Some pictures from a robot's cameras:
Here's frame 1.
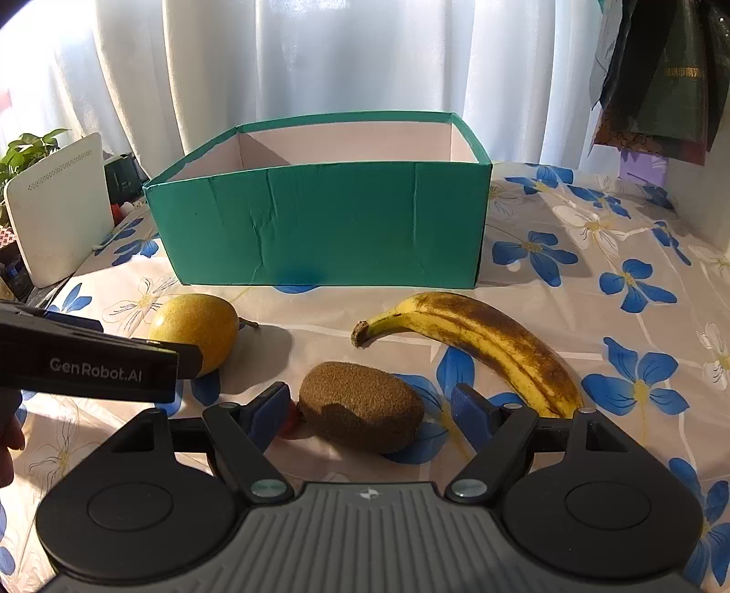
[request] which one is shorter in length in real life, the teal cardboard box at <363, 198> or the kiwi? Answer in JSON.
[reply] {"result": "kiwi"}
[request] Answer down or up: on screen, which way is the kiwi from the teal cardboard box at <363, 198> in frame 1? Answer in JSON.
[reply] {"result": "down"}
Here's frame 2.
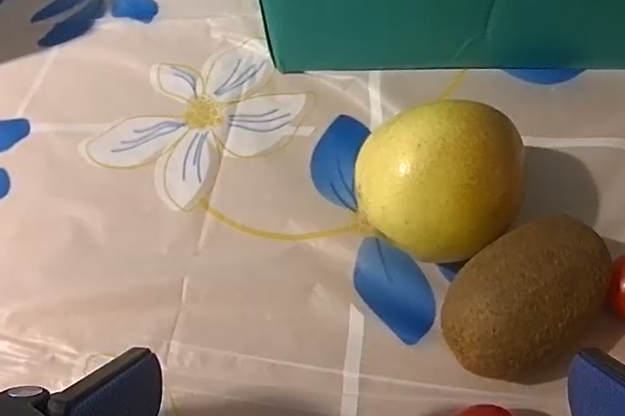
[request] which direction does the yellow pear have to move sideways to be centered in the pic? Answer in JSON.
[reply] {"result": "left"}
